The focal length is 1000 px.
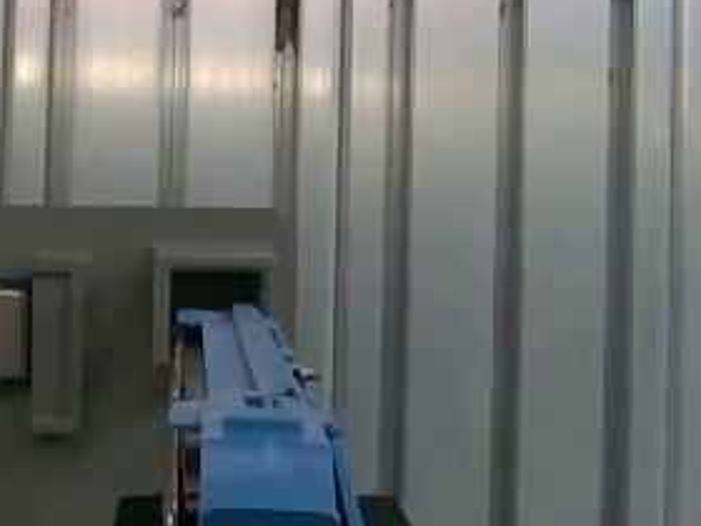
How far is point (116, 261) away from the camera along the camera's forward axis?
1.091ft

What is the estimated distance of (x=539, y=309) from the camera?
371 millimetres

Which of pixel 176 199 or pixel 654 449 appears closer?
pixel 176 199

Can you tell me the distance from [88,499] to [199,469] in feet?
0.71

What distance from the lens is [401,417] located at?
36.5 cm

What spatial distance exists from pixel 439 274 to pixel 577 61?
0.09m

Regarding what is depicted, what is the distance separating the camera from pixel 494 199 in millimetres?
366

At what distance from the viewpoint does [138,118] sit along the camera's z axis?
1.120 ft

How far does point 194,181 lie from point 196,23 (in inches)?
2.20

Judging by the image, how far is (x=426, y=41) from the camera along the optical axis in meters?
0.36

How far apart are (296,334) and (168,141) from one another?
0.08m

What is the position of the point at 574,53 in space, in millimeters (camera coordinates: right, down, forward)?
(79, -75, 367)

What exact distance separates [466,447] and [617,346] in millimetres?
65

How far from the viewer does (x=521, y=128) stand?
0.36 m

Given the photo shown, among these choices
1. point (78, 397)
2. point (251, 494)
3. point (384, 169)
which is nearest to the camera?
point (251, 494)

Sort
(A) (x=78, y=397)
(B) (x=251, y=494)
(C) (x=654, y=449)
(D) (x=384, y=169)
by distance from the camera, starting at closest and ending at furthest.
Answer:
(B) (x=251, y=494), (A) (x=78, y=397), (D) (x=384, y=169), (C) (x=654, y=449)

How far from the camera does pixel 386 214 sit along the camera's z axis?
14.19 inches

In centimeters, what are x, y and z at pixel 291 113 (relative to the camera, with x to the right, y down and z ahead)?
(-2.1, -5.3, 35.5)

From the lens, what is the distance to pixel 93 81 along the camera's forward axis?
13.29 inches

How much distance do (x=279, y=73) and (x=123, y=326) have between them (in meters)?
0.10

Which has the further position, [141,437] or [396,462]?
[396,462]

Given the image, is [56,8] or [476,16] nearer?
[56,8]

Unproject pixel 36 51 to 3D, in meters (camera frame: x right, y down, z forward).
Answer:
(-0.110, -0.074, 0.333)
